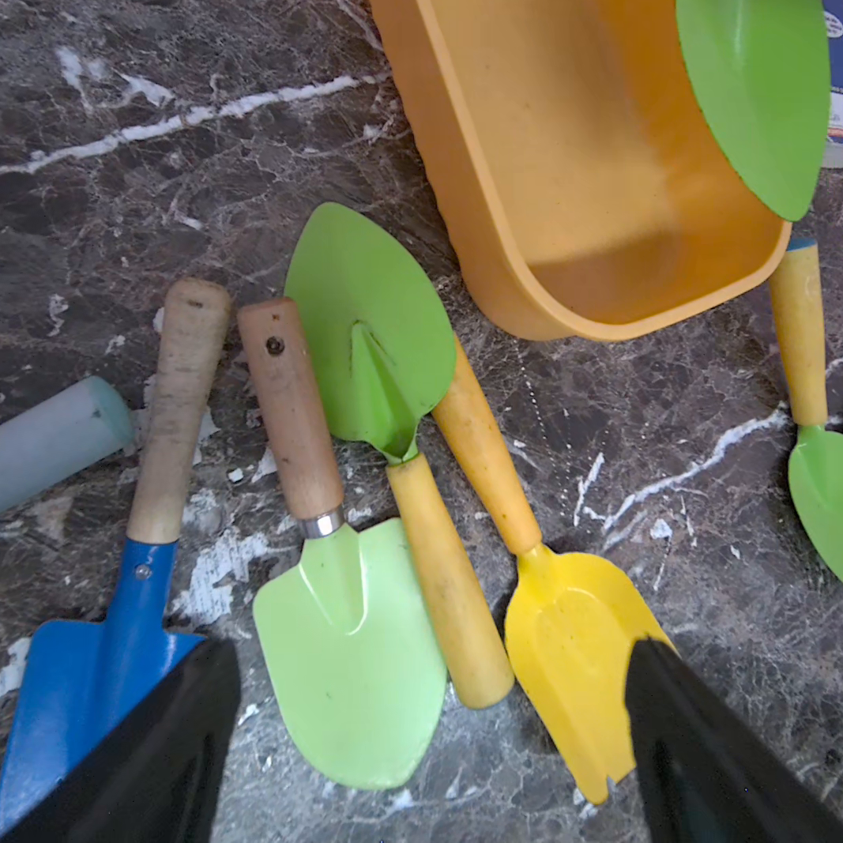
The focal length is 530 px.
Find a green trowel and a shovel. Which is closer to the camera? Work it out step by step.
Green trowel: at (835, 489), depth ≈ 32.4 cm
Shovel: at (340, 614), depth ≈ 22.0 cm
Comparison: 22.0 < 32.4
Closer to the camera: shovel
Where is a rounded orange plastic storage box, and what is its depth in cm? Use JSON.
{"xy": [608, 225], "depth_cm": 29.2}
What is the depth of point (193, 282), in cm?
19.1
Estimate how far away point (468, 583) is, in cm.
21.8
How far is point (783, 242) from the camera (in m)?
0.246
